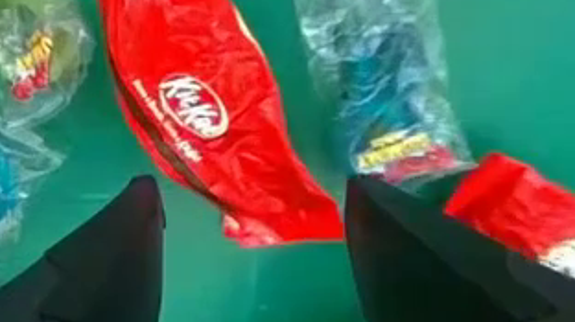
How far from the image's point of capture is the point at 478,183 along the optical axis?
0.556ft

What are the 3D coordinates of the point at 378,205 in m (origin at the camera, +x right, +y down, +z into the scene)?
(0.013, 0.006, 0.093)

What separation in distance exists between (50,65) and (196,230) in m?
0.062

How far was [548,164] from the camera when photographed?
0.183 meters

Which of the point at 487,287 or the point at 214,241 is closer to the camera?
the point at 487,287

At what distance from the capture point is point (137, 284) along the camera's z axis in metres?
0.079

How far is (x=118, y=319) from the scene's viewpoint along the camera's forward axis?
70 mm

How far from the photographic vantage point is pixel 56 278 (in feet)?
0.215

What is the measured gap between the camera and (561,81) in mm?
177

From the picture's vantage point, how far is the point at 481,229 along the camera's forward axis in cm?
17.1

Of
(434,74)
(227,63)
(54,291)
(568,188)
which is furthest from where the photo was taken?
(568,188)

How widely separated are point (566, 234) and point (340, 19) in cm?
8.0

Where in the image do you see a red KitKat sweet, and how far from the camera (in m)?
(205, 113), 0.141 m

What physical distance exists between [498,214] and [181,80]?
91 mm

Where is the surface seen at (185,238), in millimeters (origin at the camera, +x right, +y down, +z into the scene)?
(-30, 22, 171)

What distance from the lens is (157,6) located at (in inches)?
5.35

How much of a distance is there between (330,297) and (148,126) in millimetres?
78

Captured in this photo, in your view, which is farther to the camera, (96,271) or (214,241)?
(214,241)
